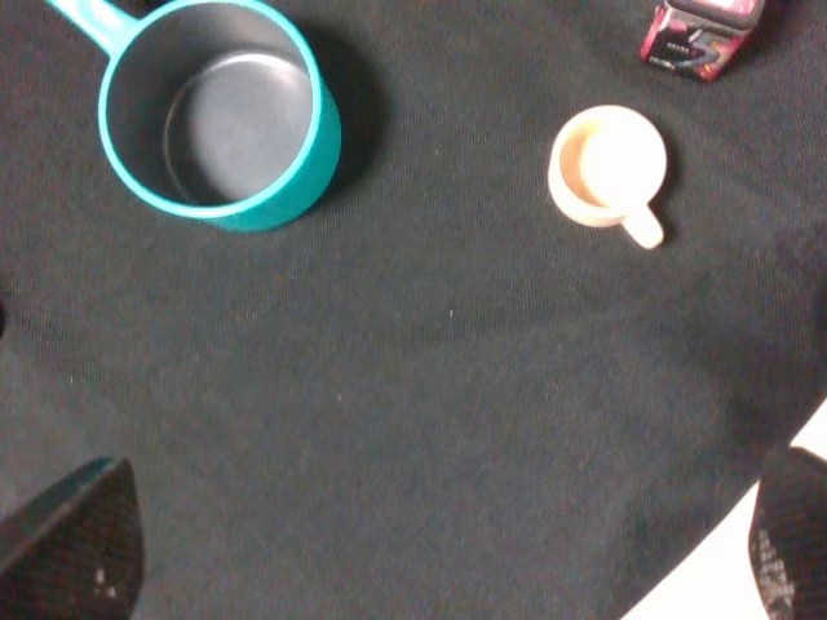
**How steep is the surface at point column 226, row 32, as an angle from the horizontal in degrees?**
85°.

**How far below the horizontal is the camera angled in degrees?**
83°.

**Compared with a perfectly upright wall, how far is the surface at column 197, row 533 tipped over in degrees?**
90°.

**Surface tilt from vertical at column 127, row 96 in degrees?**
10°.

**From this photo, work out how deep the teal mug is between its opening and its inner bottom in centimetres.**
6 cm.

